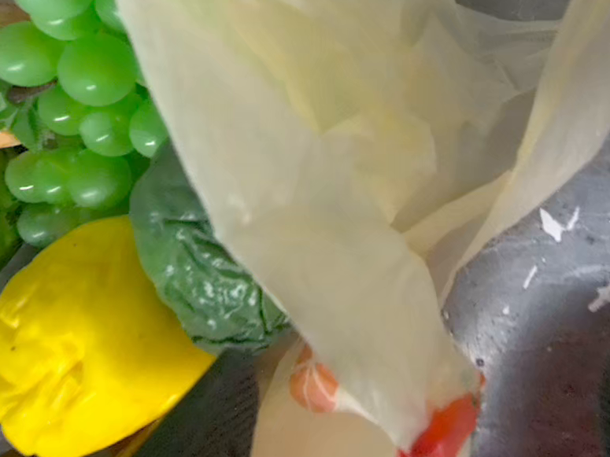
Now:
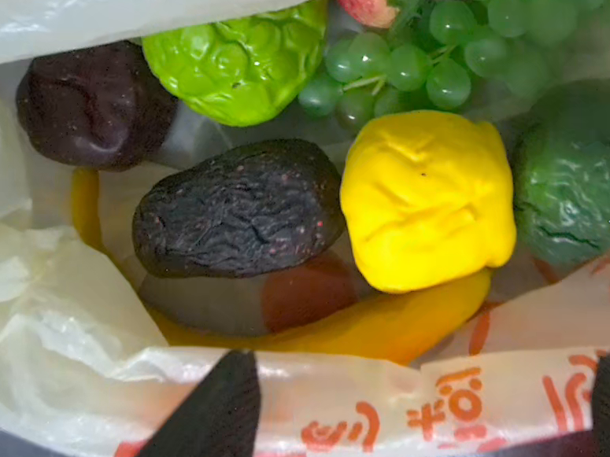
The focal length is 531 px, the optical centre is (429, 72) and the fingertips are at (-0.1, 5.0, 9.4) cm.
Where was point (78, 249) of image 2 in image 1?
out of view
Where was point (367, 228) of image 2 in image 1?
[1, 419]
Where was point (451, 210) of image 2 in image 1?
[56, 379]
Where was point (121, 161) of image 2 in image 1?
out of view
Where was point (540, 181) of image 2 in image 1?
[179, 281]
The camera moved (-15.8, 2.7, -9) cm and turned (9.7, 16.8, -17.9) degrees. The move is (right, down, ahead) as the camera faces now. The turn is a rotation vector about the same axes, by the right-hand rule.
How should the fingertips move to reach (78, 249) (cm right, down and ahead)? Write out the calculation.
In image 1: out of view, so can't triangulate
Estimated depth ≈ 20.1 cm
Right of the camera ≈ -13.3 cm
Down from the camera ≈ 6.3 cm
Offset = (right, down, depth) - fingertips = (-13.3, 6.3, 20.1) - (-0.1, 5.0, 9.4) = (-13.2, 1.3, 10.7) cm
Would the fingertips close on that exact spot? no
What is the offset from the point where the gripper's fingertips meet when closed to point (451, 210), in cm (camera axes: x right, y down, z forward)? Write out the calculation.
In image 1: (56, 379)
Lens distortion: small
Without the rotation = (56, 379) rotated by (-9.7, -16.8, 17.9) degrees = (-487, 429)
Disparity in x = -487 - 451 = -938 px
Pixels from centre = -487 - 429 = -916 px
Depth = (focal length × move right - pixels from centre × move ahead) / disparity = (531 × (-15.8) - (-916) × (-9)) / (-938) = (-8389.8 - 8244) / (-938) = -16633.8 / (-938) = 17.7 cm
Right of the camera ≈ 0.7 cm
Down from the camera ≈ 4.3 cm
Offset = (right, down, depth) - fingertips = (0.7, 4.3, 17.7) - (-0.1, 5.0, 9.4) = (0.8, -0.7, 8.3) cm
Would the fingertips close on that exact spot? no
